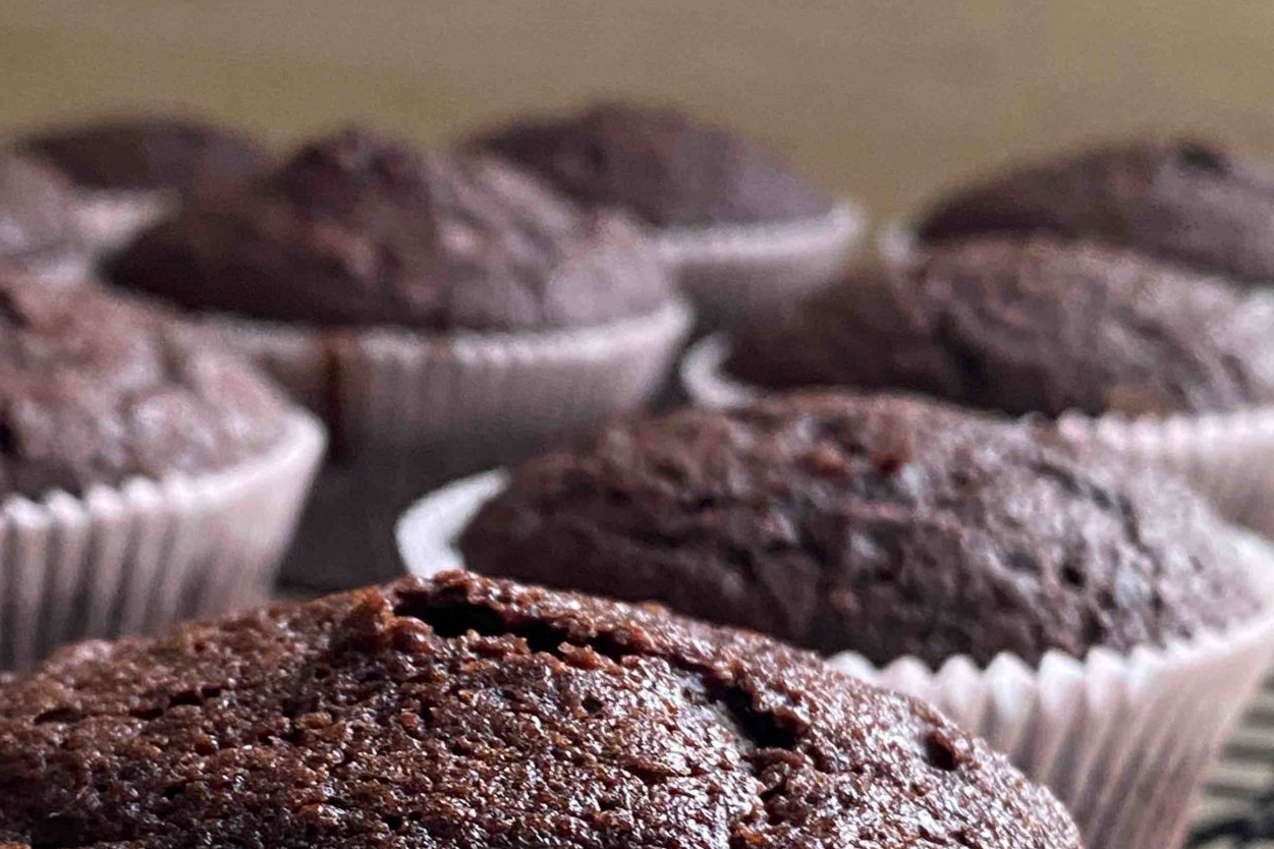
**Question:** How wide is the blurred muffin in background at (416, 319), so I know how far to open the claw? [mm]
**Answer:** Roughly 62 millimetres.

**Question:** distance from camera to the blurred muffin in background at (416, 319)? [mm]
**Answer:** Roughly 410 millimetres.

